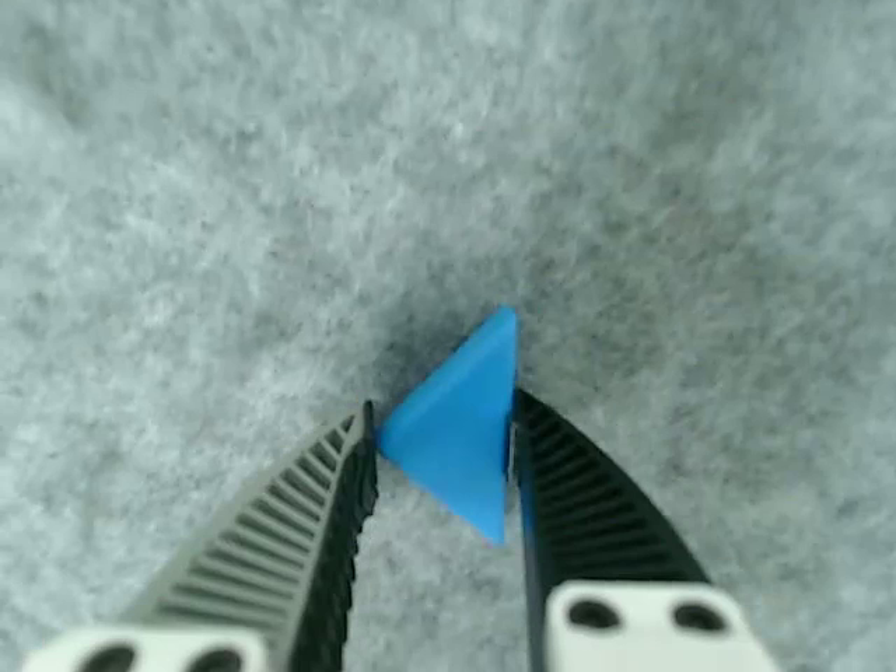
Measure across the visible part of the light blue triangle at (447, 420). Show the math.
Actual size ≈ 2.3 cm
Endpoints: (387, 416), (510, 426)
Size in the image = √((510 - 387)² + (426 - 416)²) = 123 px
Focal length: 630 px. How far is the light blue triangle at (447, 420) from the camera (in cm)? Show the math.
Depth = focal length · actual size / size in the image = 630 · 2.3 / 123 = 11.8 cm
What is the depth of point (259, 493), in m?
0.096
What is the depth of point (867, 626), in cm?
13.8
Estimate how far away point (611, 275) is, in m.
0.111
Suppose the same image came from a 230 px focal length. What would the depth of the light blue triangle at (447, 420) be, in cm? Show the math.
Depth = focal length · actual size / size in the image = 230 · 2.3 / 123 = 4.3 cm
